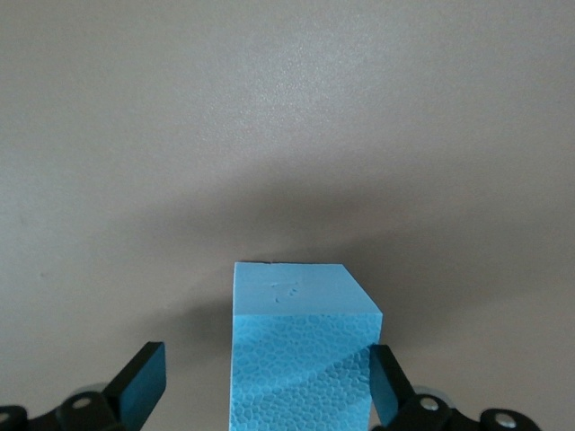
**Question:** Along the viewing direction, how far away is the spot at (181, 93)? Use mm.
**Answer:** 174 millimeters

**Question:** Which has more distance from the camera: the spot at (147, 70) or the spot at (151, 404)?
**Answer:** The spot at (147, 70)

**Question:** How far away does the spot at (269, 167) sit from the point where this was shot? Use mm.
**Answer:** 180 millimeters

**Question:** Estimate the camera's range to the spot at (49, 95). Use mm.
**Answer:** 175 millimeters

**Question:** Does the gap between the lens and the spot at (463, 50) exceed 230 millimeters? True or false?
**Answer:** False

